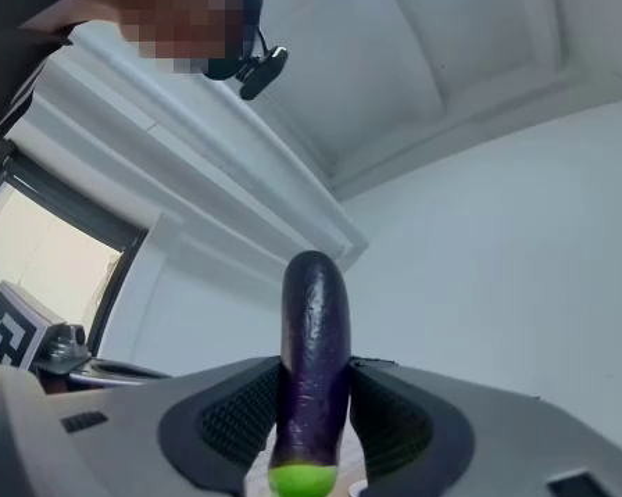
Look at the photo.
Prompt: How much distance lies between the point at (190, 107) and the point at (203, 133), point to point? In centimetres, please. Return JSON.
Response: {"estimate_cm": 11.8}

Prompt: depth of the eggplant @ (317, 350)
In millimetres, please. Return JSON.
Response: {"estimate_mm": 98}

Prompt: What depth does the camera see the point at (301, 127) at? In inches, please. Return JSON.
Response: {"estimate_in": 84.4}

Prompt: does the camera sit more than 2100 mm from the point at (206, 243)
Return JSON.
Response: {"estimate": false}

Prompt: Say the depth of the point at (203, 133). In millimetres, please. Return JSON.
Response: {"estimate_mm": 758}

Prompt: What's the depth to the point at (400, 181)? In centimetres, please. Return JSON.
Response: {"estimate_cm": 149.0}

